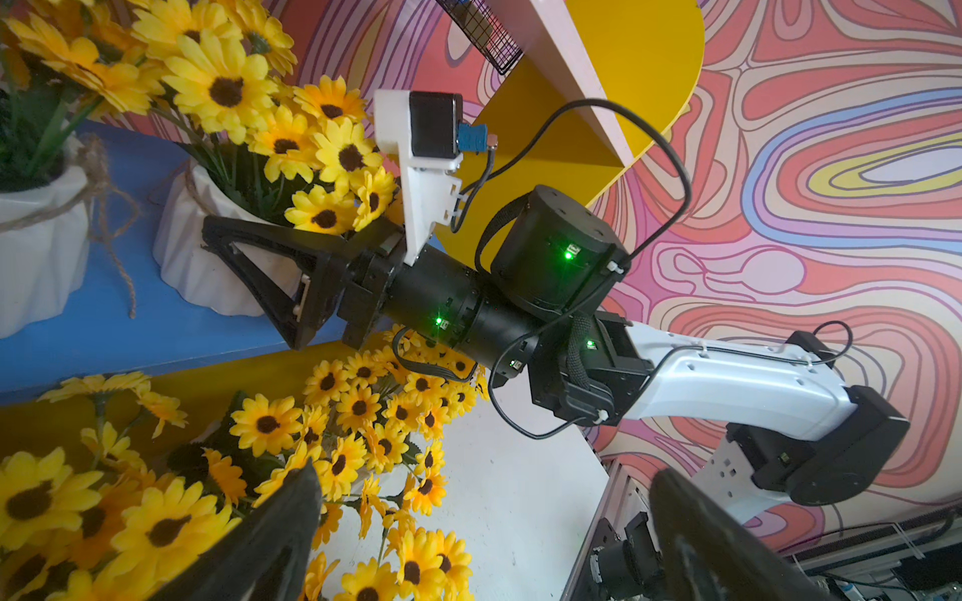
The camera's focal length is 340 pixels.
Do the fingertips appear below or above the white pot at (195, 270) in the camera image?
below
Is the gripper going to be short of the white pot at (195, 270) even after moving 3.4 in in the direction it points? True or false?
true
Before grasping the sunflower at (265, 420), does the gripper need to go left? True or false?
true
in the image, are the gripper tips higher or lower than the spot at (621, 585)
higher
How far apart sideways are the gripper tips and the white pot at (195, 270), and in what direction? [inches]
7.0 in to the left
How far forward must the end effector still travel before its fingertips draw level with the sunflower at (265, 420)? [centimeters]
9.2 cm
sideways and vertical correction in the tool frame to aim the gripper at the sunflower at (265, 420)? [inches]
5.3 in to the left and 2.8 in down
